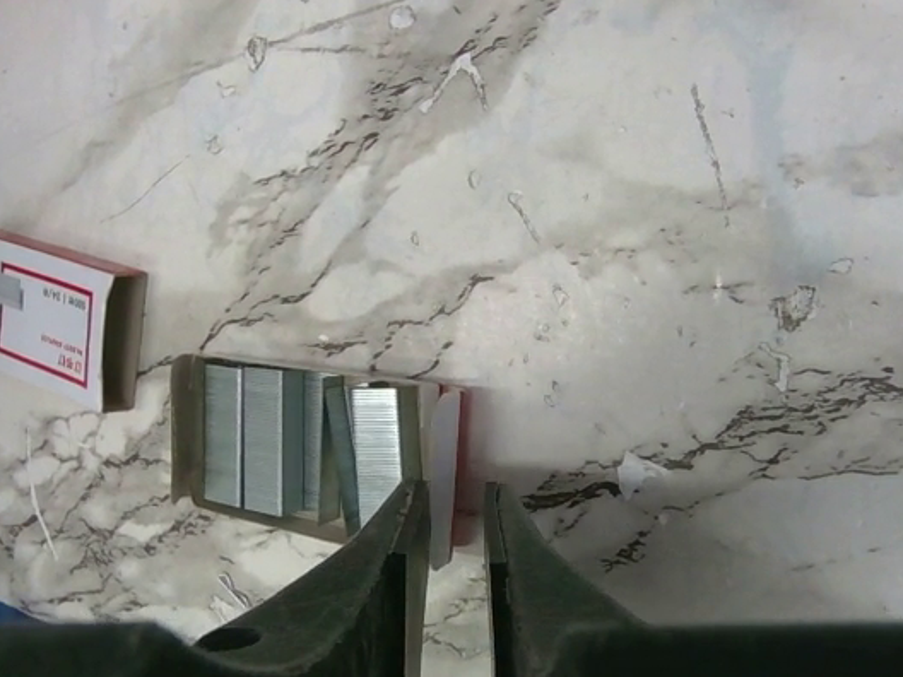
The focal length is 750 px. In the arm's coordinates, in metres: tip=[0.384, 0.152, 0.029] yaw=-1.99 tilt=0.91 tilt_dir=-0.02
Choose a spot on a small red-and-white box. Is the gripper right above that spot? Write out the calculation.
Small red-and-white box: at (47, 301)
Where the gripper would land: (493, 486)
Gap right in the image ≈ -0.131 m
Gap up in the image ≈ 0.046 m
Image right, in the arm's axes = (cos(yaw), sin(yaw)) = (cos(-1.99), sin(-1.99)) = (-0.407, -0.913)
Image up, in the arm's axes = (-sin(yaw), cos(yaw)) = (0.913, -0.407)
Move = gap right × image right + gap up × image up = -0.131 × (-0.407, -0.913) + 0.046 × (0.913, -0.407) = (0.095, 0.101) m
Goal = tip + move = (0.384, 0.152) + (0.095, 0.101) = (0.479, 0.253) m
Length of the move = √(0.095² + 0.101²) = 0.139 m
Lined up (within 0.02 m)? 0.139 ≥ 0.02, so no
